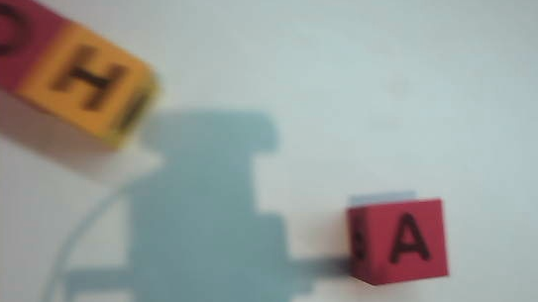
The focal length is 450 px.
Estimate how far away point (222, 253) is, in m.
0.309
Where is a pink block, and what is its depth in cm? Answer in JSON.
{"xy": [25, 26], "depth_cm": 23.5}
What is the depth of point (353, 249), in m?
0.322
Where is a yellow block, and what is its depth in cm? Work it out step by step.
Location: (84, 80)
Opposite edges: (69, 120), (113, 44)
Size in the image = √((113 − 69)² + (120 − 44)²) = 88 px
Real size ≈ 4.7 cm
Distance from the camera = focal length × real size ÷ size in the image = 450 × 4.7 ÷ 88 = 24.0 cm
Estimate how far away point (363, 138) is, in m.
0.334
